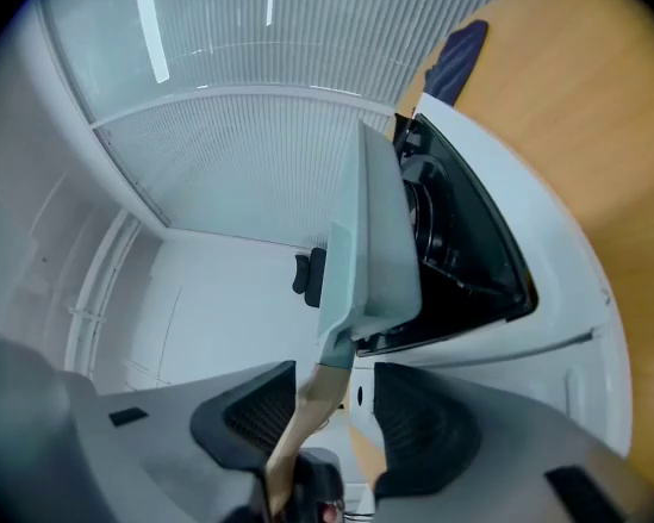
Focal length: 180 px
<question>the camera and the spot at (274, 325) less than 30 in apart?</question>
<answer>No.</answer>
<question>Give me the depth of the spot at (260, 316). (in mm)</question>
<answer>Around 1326 mm.</answer>
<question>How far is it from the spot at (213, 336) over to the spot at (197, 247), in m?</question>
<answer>Around 0.788 m.</answer>
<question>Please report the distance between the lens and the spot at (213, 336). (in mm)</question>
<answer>Around 1218 mm.</answer>
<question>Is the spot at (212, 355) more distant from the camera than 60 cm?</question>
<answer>Yes.</answer>
